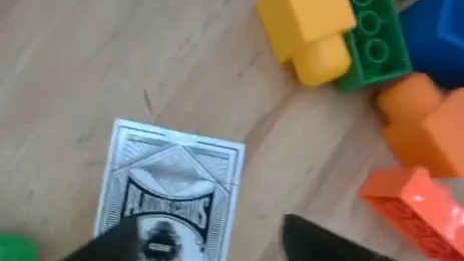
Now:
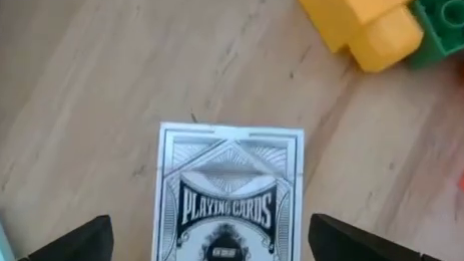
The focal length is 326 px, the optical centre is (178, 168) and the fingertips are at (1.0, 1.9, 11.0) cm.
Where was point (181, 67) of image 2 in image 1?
[142, 47]
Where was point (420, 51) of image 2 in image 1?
[347, 77]
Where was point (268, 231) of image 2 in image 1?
[201, 231]
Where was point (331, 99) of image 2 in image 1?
[270, 104]
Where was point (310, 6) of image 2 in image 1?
[265, 16]
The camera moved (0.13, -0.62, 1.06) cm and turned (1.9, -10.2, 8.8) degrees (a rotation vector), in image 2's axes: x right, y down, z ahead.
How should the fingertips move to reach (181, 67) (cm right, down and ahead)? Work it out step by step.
Same point in image 1: (142, 47)
Lens distortion: small
With the camera's turn undone = (142, 47) rotated by (-1.9, 10.2, -8.8) degrees = (183, 62)
Disparity in y = 62 - 67 = -5 px, too small to triangulate
Depth ~ 16.9 cm
Right of the camera = (x - centre x) * depth / focal length = (181 - 178) * 16.9 / 326 = 0.2 cm
Down from the camera = (y - centre y) * depth / focal length = (67 - 168) * 16.9 / 326 = -5.2 cm
From the fingertips = (right, down, depth) - fingertips = (0.2, -5.2, 16.9) - (1.0, 1.9, 11.0) = (-0.8, -7.1, 5.9) cm
If I closed now, would that point be between the fingertips? no
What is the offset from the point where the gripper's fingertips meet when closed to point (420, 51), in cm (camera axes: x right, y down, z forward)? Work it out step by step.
Same point in image 1: (347, 77)
Lens distortion: small, but the shift is too small to rely on once the turn is undone
Depth ~ 15.3 cm
Right of the camera ~ 11.5 cm
Down from the camera ~ -5.6 cm
From the fingertips = (right, down, depth) - fingertips = (11.5, -5.6, 15.3) - (1.0, 1.9, 11.0) = (10.5, -7.5, 4.3) cm
If I closed now, would that point be between the fingertips? no
